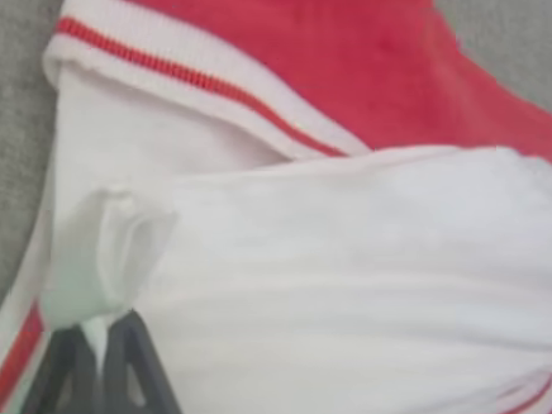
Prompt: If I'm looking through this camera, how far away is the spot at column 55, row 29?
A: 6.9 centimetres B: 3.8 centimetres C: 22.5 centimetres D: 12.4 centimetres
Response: D: 12.4 centimetres

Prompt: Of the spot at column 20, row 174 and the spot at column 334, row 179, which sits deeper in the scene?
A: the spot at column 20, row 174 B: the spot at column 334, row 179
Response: B: the spot at column 334, row 179

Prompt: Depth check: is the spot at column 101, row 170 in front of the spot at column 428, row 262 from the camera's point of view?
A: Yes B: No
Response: A: Yes

